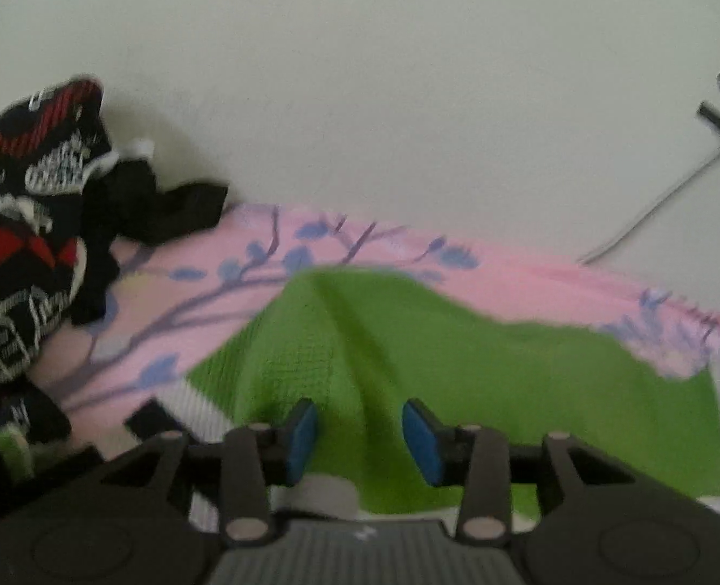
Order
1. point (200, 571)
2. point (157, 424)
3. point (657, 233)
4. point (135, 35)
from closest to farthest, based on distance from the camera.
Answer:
point (200, 571) < point (157, 424) < point (135, 35) < point (657, 233)

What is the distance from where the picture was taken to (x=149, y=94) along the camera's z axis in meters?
0.274

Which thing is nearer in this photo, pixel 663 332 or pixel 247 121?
pixel 247 121

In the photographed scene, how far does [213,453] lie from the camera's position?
8.6cm

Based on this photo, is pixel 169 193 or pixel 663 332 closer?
pixel 169 193

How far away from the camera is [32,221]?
174 mm

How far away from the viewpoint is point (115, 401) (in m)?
0.165

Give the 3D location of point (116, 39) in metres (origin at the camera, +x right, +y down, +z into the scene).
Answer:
(-0.202, -0.214, 0.238)

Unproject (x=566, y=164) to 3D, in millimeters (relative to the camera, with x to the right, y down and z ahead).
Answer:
(188, -120, 320)

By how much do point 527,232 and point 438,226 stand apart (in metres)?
0.091

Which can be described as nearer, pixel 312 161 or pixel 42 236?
pixel 42 236

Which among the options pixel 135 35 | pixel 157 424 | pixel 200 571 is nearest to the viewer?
pixel 200 571

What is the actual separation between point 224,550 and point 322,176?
31.2 cm

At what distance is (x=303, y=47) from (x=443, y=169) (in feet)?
0.508

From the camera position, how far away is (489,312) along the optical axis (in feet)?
1.008

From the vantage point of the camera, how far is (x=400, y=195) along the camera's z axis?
0.345 meters

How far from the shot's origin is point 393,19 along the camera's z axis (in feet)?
0.825

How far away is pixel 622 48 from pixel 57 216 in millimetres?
451

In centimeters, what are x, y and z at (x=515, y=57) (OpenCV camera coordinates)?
(12.4, -19.1, 26.6)

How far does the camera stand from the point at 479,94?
0.287 meters

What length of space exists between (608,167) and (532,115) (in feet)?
0.326

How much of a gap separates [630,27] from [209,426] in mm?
429

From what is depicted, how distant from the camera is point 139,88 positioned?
0.270m
